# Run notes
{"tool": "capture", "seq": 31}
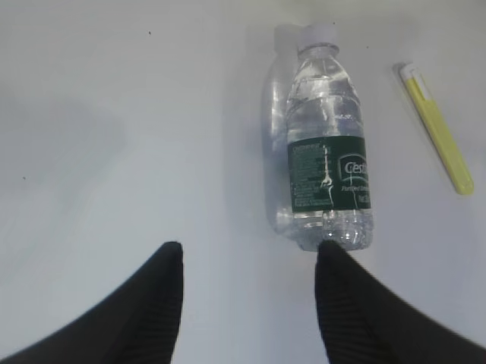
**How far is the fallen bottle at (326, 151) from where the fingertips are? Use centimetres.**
16

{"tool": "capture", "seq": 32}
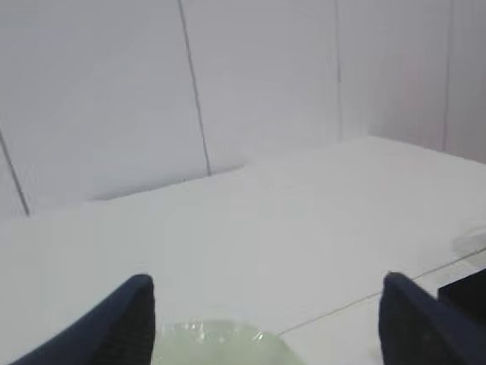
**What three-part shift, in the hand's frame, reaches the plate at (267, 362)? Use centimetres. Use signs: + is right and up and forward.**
[1, -22, 22]

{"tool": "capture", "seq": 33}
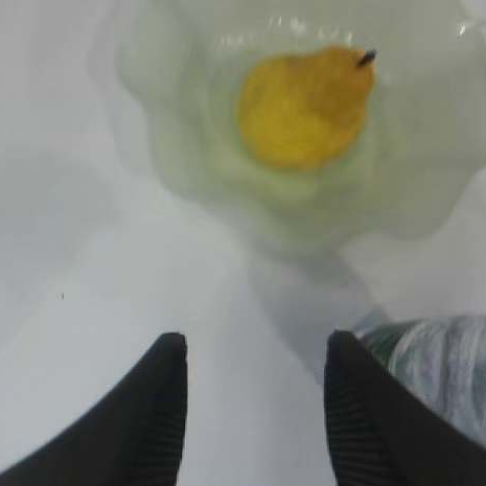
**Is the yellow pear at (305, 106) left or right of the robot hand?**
right

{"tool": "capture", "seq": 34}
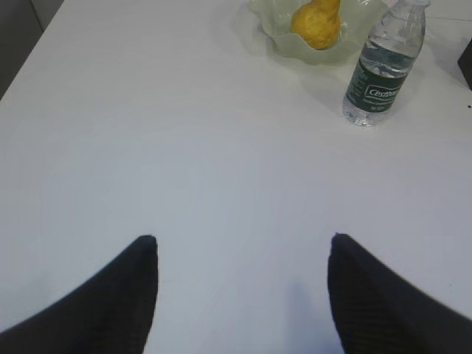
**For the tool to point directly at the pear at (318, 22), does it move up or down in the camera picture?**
up

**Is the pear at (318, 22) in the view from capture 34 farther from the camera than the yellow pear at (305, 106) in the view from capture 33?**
yep

